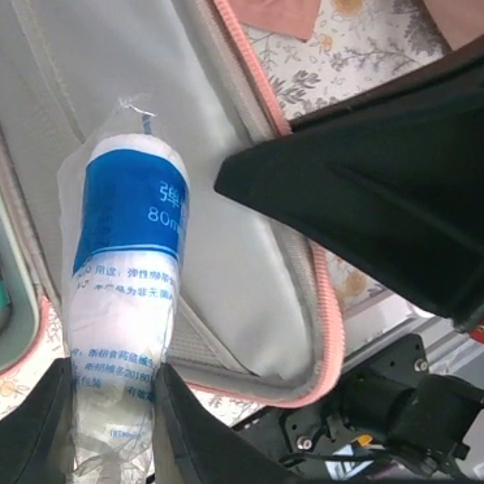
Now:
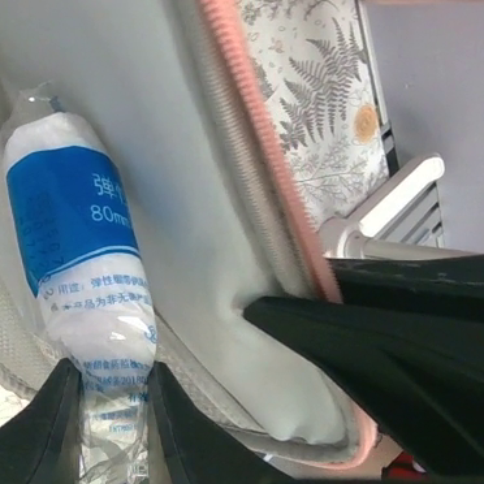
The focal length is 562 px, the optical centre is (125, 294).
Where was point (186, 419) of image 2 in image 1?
on the gripper
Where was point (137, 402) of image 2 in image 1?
moved
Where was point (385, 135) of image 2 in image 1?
hidden
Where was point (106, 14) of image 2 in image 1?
out of view
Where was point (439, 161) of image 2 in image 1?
out of view
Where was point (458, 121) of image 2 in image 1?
out of view
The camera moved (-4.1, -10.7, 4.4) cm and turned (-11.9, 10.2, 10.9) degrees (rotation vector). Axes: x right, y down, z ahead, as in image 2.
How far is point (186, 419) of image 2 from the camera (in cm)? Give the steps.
Match in image 1: it moves with the camera, so can't triangulate
Depth by eye ≈ 9.7 cm
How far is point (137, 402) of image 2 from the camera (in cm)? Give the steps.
Match in image 1: it moved, so can't triangulate
Depth by eye ≈ 13.2 cm
